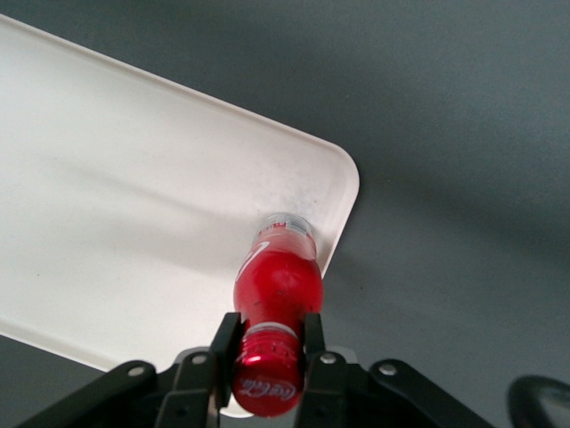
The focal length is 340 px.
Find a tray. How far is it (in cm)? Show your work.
Location: (141, 183)
Edge pixels: (79, 361), (185, 87)
Apparent span = sqrt((185 - 79)**2 + (361 - 87)**2) = 294 px
Real span ~ 26.8 cm
Distance = focal length * real span / apparent span = 340 * 26.8 / 294 = 31.0 cm
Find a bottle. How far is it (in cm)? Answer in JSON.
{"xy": [278, 289], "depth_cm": 15.8}
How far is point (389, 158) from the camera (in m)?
0.294
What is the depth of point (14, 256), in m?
0.304
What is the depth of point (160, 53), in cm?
28.1
